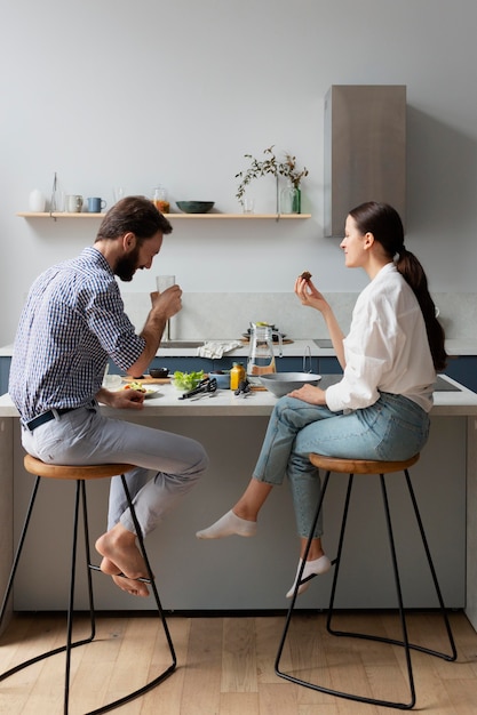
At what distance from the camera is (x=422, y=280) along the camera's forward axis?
2748mm

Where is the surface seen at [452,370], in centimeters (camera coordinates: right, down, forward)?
(113, 7, 461)

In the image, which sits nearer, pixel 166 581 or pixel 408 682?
pixel 408 682

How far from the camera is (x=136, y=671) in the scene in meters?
2.81

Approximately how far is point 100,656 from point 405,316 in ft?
4.97

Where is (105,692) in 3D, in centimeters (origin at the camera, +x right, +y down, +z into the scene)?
(-41, 103, 268)

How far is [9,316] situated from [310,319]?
180 cm

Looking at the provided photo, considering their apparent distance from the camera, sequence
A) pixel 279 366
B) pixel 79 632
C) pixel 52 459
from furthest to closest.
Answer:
pixel 279 366 → pixel 79 632 → pixel 52 459

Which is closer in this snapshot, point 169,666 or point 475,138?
point 169,666

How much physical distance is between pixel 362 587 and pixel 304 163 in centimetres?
278

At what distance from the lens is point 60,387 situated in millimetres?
2617

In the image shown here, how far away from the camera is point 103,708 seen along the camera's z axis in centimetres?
258

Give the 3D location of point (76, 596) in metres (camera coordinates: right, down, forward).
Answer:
(-0.60, 0.88, 3.22)

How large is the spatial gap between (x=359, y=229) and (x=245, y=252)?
2384 millimetres

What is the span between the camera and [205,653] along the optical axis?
9.62 feet

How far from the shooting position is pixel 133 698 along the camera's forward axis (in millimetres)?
2650

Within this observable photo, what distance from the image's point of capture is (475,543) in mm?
3117

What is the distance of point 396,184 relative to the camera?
189 inches

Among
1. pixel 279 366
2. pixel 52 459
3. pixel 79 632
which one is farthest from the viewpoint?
pixel 279 366

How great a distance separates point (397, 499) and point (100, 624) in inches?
46.1

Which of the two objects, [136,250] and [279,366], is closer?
[136,250]

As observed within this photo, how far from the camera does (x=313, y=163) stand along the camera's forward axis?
5164 mm

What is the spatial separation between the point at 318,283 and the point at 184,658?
283 centimetres
